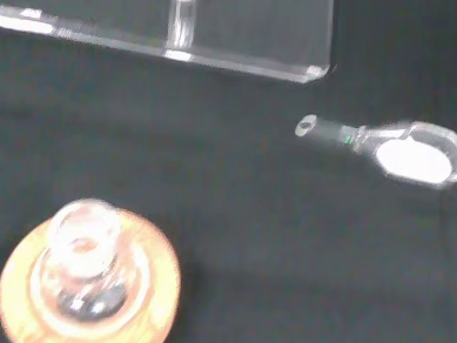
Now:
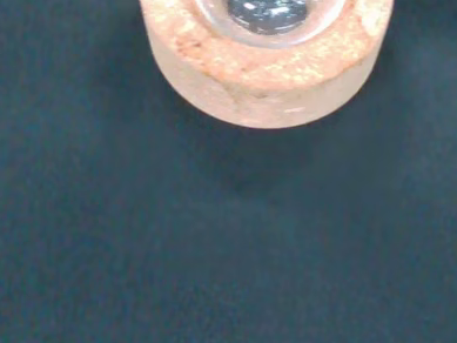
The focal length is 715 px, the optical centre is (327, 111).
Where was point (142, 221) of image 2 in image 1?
out of view
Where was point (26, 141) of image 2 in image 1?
out of view
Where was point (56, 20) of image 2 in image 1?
out of view
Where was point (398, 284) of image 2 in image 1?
out of view
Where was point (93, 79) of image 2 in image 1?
out of view
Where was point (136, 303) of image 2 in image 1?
out of view
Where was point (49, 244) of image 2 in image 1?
out of view
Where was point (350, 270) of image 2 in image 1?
out of view
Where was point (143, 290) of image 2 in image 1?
out of view
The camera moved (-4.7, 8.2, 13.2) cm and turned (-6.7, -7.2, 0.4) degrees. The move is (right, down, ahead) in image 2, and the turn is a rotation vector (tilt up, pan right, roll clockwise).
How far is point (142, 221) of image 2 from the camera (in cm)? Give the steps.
Match in image 1: out of view, so can't triangulate
Depth by eye ≈ 21.2 cm
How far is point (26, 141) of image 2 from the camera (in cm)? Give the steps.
Match in image 1: out of view, so can't triangulate
Depth by eye ≈ 21.7 cm
